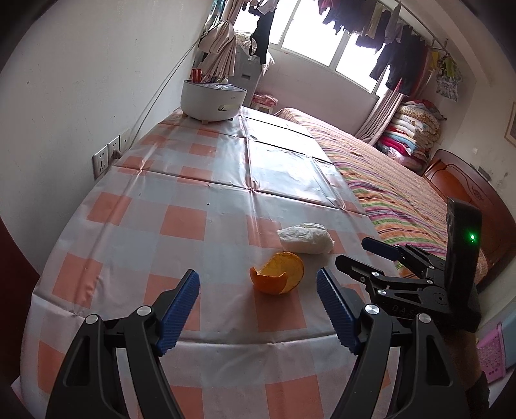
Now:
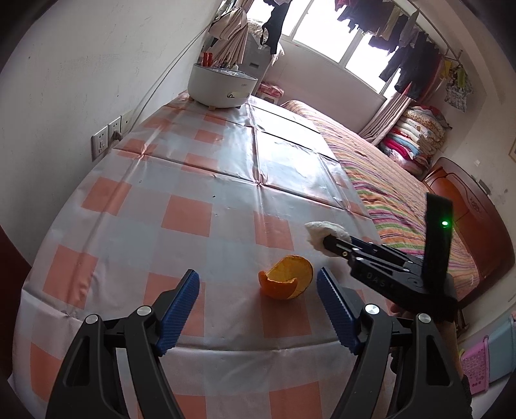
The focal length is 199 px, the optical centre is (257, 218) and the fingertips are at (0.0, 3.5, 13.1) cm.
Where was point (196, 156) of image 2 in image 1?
[190, 168]
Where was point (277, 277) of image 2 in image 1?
[268, 273]
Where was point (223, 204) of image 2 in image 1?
[216, 210]
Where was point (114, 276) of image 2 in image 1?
[117, 278]
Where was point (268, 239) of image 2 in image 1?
[261, 240]
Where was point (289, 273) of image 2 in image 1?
[281, 269]
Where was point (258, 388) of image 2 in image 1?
[254, 381]
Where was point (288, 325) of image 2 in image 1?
[282, 319]
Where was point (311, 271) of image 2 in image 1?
[302, 267]
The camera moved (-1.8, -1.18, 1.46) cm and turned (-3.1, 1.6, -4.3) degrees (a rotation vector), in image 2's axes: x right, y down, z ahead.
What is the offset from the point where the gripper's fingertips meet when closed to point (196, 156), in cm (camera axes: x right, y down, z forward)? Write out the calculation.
In image 1: (190, 168)
Lens distortion: small
Without the rotation = (190, 168) rotated by (3.1, -1.6, 4.3) degrees = (187, 151)
Shift in x = 187 − 196 = -9 px, too small to triangulate
Estimated depth ≈ 31.4 cm
Right of the camera ≈ -10.5 cm
Down from the camera ≈ -10.6 cm
From the fingertips = (right, down, depth) − fingertips = (-10.5, -10.6, 31.4) − (0.0, 3.5, 13.1) = (-10.5, -14.1, 18.3) cm
Would closing now pinch that exact spot? no
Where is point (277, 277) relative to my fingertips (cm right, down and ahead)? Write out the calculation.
In image 1: (268, 273)
Lens distortion: small
Without the rotation = (268, 273) rotated by (3.1, -1.6, 4.3) degrees = (259, 262)
Shift in x = 259 − 277 = -18 px
Pixels from centre = 259 − 257 = 2 px
Depth = (focal length × move right − pixels from centre × move ahead) ÷ shift = (199 × (-1.8) − 2 × 1.46) ÷ (-18) = (-358.2 − 2.92) ÷ (-18) = -361.12 ÷ (-18) = 20.1 cm
Right of the camera ≈ 2.0 cm
Down from the camera ≈ 6.2 cm
From the fingertips = (right, down, depth) − fingertips = (2.0, 6.2, 20.1) − (0.0, 3.5, 13.1) = (2.0, 2.7, 7.0) cm
Would closing now pinch that exact spot? no
